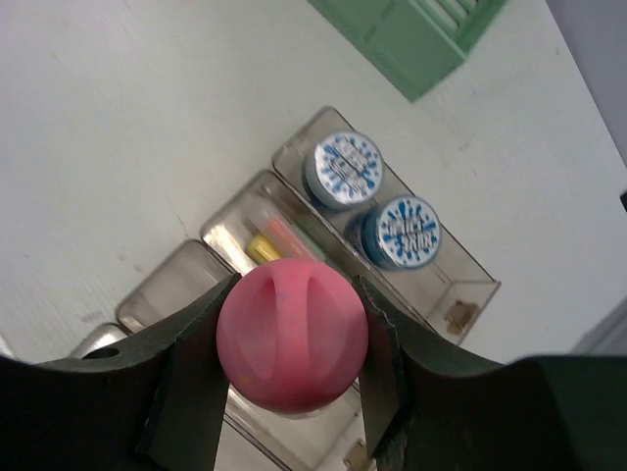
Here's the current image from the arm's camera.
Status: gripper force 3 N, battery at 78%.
Input: Tell me the distance from the viewpoint to the round pink ball at (292, 343). Give it in inches.
Output: 3.7 inches
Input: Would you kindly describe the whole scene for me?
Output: A dark gripper holds a rounded pink object in the foreground, above some clear trays on a pale surface. One tray holds two small containers with blue and white lids, and another holds a few colourful items. Part of a green slotted object is visible at the top.
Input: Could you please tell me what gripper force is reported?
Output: It is 3 N.
Input: Work out how far pixel (212, 221) is from the camera's viewpoint. Give it in inches.
Output: 13.5 inches
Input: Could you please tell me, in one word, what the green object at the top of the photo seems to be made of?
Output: Plastic
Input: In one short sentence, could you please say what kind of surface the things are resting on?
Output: They are resting on a plain, pale surface that looks like a tabletop.
Input: How far off is pixel (44, 337) from whoever took this picture (inches)?
Output: 11.7 inches
